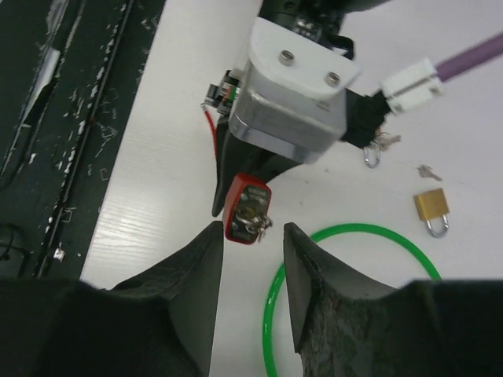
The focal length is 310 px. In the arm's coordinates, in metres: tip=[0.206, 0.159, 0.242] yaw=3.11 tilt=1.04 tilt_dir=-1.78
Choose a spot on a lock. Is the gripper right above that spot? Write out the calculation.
Lock: at (247, 221)
Spot straight below the gripper: (246, 230)
Offset right in the picture: about 0.000 m
Offset up in the picture: about 0.004 m
Picture right, in the arm's axes = (cos(yaw), sin(yaw)) = (cos(3.11), sin(3.11)) = (-1.000, 0.032)
Picture up, in the arm's axes = (-sin(yaw), cos(yaw)) = (-0.032, -1.000)
Move = offset right * picture right + offset up * picture up = 0.000 * (-1.000, 0.032) + 0.004 * (-0.032, -1.000) = (0.000, -0.004) m
New position = tip + move = (0.206, 0.159) + (0.000, -0.004) = (0.206, 0.155) m
Distance to move = sqrt(0.000^2 + (-0.004)^2) = 0.004 m
Lined up (within 0.02 m)? 0.004 < 0.02, so yes
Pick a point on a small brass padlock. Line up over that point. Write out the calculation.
Small brass padlock: at (432, 207)
Spot straight below the gripper: (246, 230)
Offset right in the picture: about 0.338 m
Offset up in the picture: about 0.039 m
Picture right, in the arm's axes = (cos(yaw), sin(yaw)) = (cos(3.11), sin(3.11)) = (-1.000, 0.032)
Picture up, in the arm's axes = (-sin(yaw), cos(yaw)) = (-0.032, -1.000)
Move = offset right * picture right + offset up * picture up = 0.338 * (-1.000, 0.032) + 0.039 * (-0.032, -1.000) = (-0.339, -0.028) m
New position = tip + move = (0.206, 0.159) + (-0.339, -0.028) = (-0.133, 0.131) m
Distance to move = sqrt((-0.339)^2 + (-0.028)^2) = 0.340 m
Lined up already (within 0.02 m)? 0.340 >= 0.02, so no
